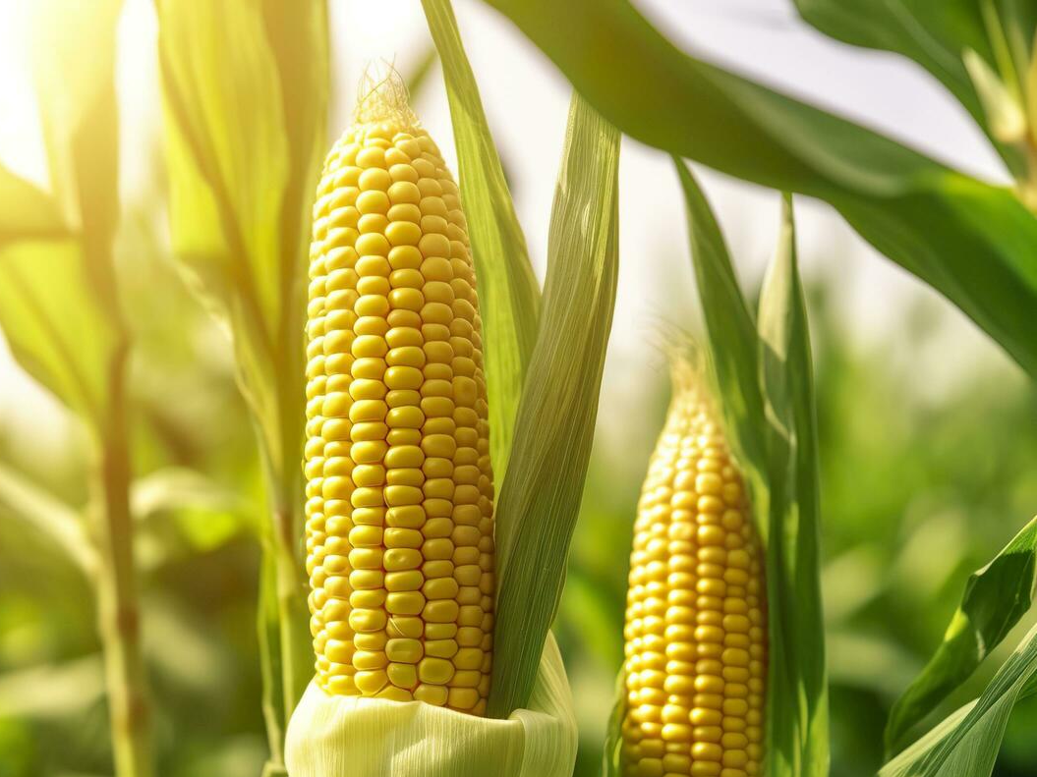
breadth of the yellow corn cob located at 396,423 ... 4.7 cm.
the yellow corn cob located at 396,423 z distance from camera ... 39.0 cm.
the green corn leaf located at 785,529 ↔ the yellow corn cob located at 396,423 distance ... 15.7 cm.
